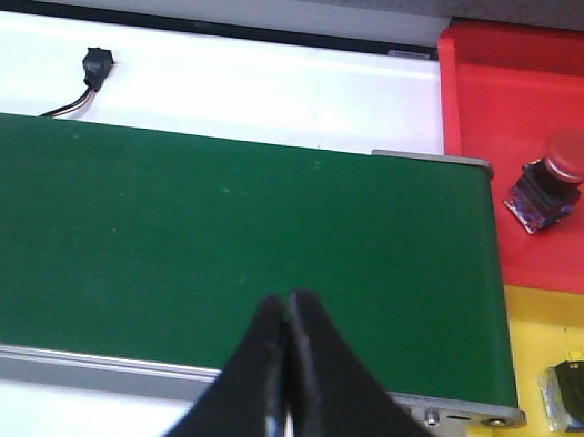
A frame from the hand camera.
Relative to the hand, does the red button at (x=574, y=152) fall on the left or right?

right

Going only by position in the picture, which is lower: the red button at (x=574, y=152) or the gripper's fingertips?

The gripper's fingertips are lower in the picture.

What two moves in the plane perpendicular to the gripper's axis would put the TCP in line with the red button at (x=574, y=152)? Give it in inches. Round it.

Move 7 in to the right and 1 in down.

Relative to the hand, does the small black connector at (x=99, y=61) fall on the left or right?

left

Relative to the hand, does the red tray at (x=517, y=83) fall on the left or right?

right

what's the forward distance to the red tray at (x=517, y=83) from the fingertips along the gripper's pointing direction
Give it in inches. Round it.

15 in from the fingertips.

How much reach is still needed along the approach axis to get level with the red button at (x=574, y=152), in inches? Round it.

Still 9 in.

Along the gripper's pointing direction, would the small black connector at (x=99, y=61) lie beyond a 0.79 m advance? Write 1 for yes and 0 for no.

0

